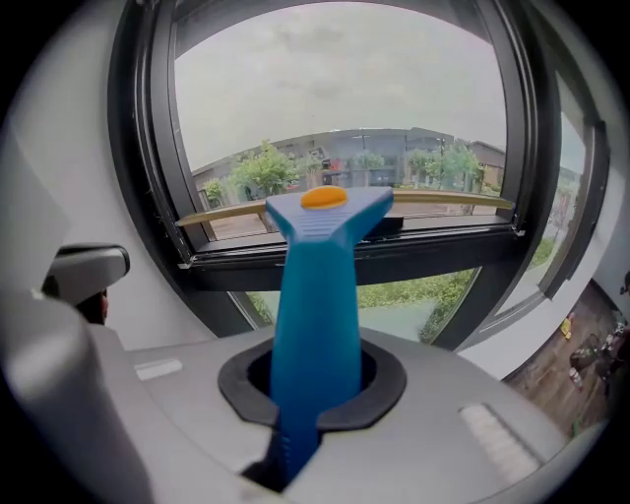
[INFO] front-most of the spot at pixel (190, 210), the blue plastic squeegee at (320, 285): the blue plastic squeegee at (320, 285)
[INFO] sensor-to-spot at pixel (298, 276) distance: 2.6 inches
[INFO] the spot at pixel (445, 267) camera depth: 10.3 inches
